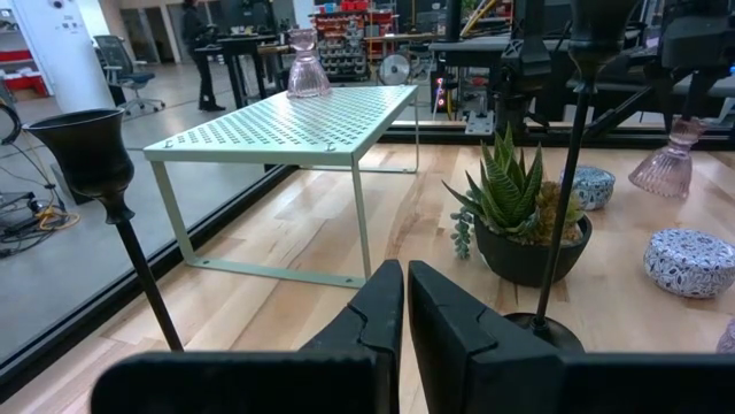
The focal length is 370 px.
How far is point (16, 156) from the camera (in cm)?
282.2
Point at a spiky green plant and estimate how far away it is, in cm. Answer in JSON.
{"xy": [501, 202], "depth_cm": 33.9}
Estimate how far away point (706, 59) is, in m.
0.410
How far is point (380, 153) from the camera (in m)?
0.734
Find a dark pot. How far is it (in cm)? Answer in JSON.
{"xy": [513, 259], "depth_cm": 33.8}
